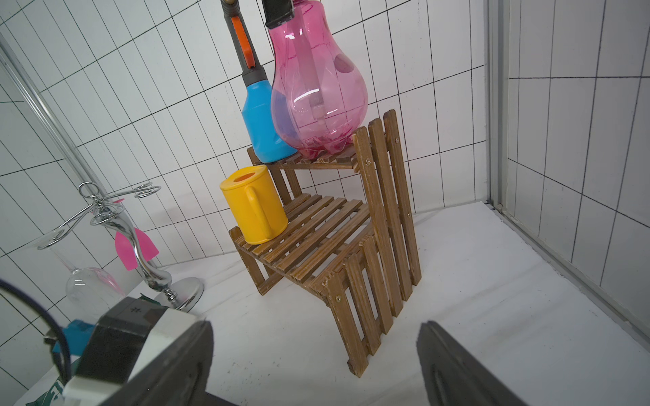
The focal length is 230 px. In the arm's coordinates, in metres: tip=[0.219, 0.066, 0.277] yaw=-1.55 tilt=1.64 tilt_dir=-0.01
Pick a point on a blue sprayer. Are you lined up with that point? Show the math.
Blue sprayer: pixel (272, 148)
Where the gripper would land if it went straight down: below the image
Offset right in the image ≈ -0.073 m
Offset up in the image ≈ 0.348 m
Image right, in the arm's axes = (cos(yaw), sin(yaw)) = (cos(-1.55), sin(-1.55)) = (0.021, -1.000)
Image up, in the arm's axes = (-sin(yaw), cos(yaw)) = (1.000, 0.021)
Move = offset right · image right + offset up · image up = -0.073 · (0.021, -1.000) + 0.348 · (1.000, 0.021) = (0.346, 0.080) m
Goal = tip + move = (0.219, 0.066) + (0.346, 0.080) = (0.565, 0.146) m
Length of the move = √(0.346² + 0.080²) = 0.355 m
Lined up (within 0.02 m)? 0.355 ≥ 0.02, so no
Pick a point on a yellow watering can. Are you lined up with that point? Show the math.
Yellow watering can: pixel (247, 188)
Where the gripper would land if it went straight down: below the image
Offset right in the image ≈ -0.125 m
Offset up in the image ≈ 0.299 m
Image right, in the arm's axes = (cos(yaw), sin(yaw)) = (cos(-1.55), sin(-1.55)) = (0.021, -1.000)
Image up, in the arm's axes = (-sin(yaw), cos(yaw)) = (1.000, 0.021)
Move = offset right · image right + offset up · image up = -0.125 · (0.021, -1.000) + 0.299 · (1.000, 0.021) = (0.296, 0.131) m
Goal = tip + move = (0.219, 0.066) + (0.296, 0.131) = (0.515, 0.197) m
Length of the move = √(0.296² + 0.131²) = 0.324 m
Lined up (within 0.02 m)? 0.324 ≥ 0.02, so no
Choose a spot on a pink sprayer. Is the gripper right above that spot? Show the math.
Pink sprayer: pixel (319, 96)
Where the gripper would land if it went straight down: below the image
Offset right in the image ≈ 0.031 m
Offset up in the image ≈ 0.250 m
Image right, in the arm's axes = (cos(yaw), sin(yaw)) = (cos(-1.55), sin(-1.55)) = (0.021, -1.000)
Image up, in the arm's axes = (-sin(yaw), cos(yaw)) = (1.000, 0.021)
Move = offset right · image right + offset up · image up = 0.031 · (0.021, -1.000) + 0.250 · (1.000, 0.021) = (0.251, -0.026) m
Goal = tip + move = (0.219, 0.066) + (0.251, -0.026) = (0.470, 0.040) m
Length of the move = √(0.251² + (-0.026)²) = 0.252 m
Lined up (within 0.02 m)? 0.252 ≥ 0.02, so no
